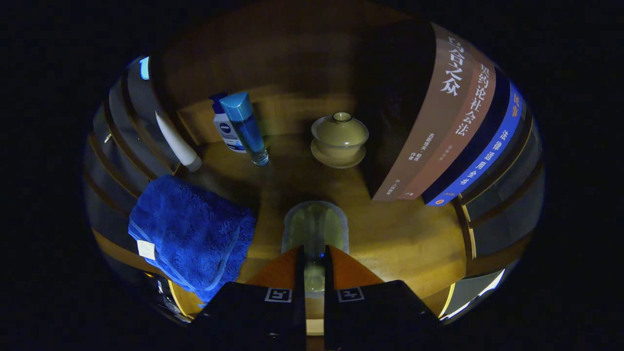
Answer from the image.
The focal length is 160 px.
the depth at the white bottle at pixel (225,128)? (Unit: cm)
~21.7 centimeters

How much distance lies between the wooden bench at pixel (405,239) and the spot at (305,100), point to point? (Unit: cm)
~27.7 centimeters

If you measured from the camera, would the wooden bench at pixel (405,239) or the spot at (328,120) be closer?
the wooden bench at pixel (405,239)

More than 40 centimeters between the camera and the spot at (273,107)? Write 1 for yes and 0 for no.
0

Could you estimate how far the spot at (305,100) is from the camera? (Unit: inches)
~8.8 inches

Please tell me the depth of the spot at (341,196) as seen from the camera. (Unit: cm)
~22.1 centimeters

